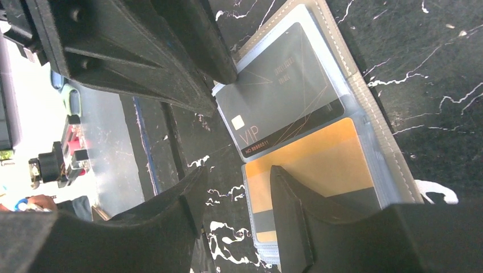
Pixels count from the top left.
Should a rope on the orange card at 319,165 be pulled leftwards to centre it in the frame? yes
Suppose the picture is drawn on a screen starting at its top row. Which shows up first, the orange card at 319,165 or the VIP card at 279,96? the VIP card
